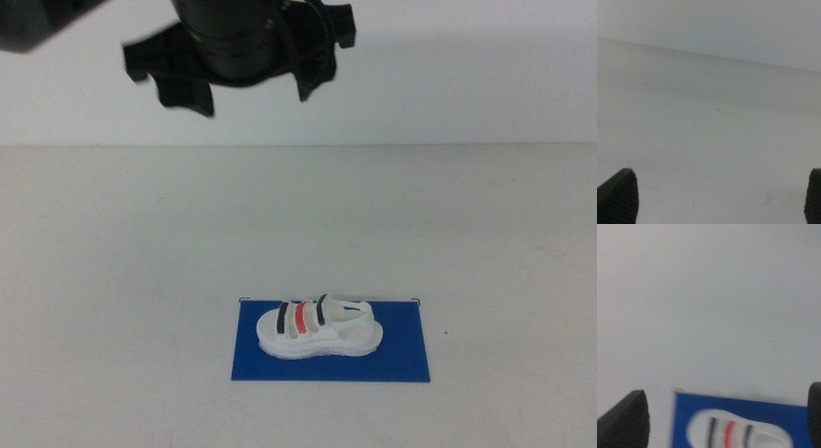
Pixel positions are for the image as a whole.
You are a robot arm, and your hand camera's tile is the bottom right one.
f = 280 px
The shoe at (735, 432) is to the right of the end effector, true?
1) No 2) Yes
2) Yes
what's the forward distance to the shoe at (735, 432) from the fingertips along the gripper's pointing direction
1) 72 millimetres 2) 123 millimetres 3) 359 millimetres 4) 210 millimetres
4) 210 millimetres
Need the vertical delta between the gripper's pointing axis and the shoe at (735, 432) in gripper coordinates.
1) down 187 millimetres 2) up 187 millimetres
1) down 187 millimetres
